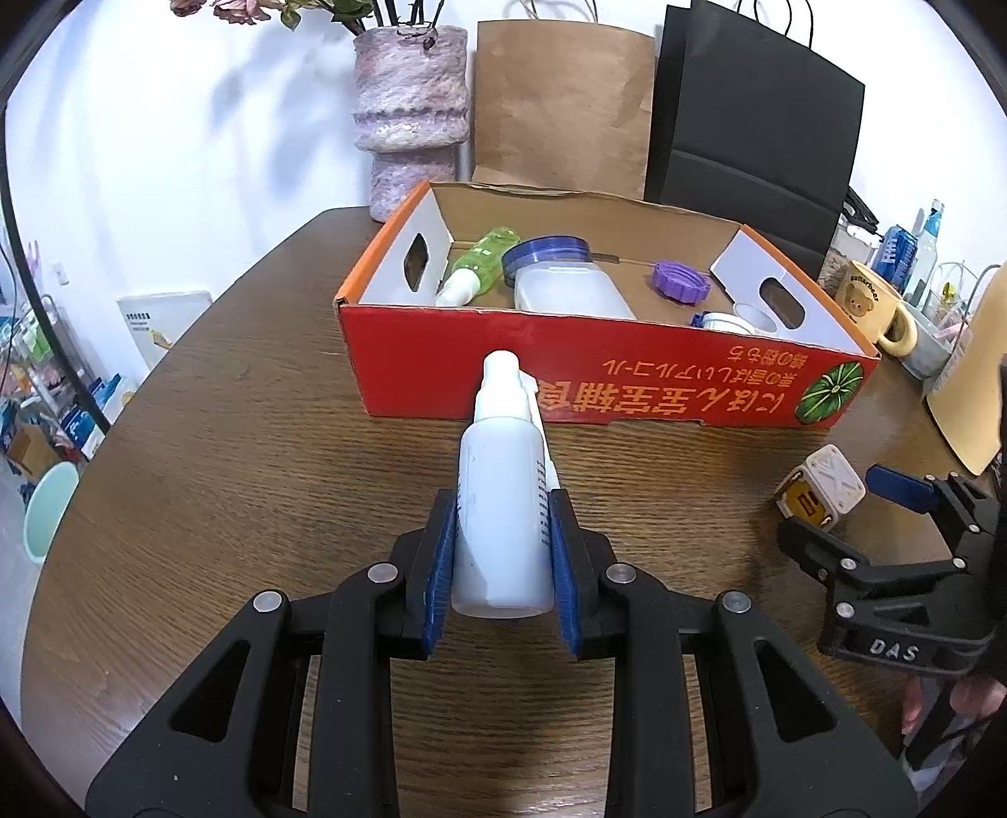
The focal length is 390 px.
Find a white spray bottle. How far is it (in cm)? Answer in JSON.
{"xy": [501, 540], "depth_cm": 9.6}
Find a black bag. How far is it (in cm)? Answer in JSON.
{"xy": [756, 120], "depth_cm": 26.1}
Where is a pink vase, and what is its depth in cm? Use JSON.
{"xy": [410, 114], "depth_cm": 30.0}
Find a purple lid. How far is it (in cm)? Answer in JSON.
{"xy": [680, 282], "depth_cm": 29.2}
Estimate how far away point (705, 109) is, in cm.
26.9
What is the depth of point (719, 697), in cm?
4.5
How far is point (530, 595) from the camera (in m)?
0.087
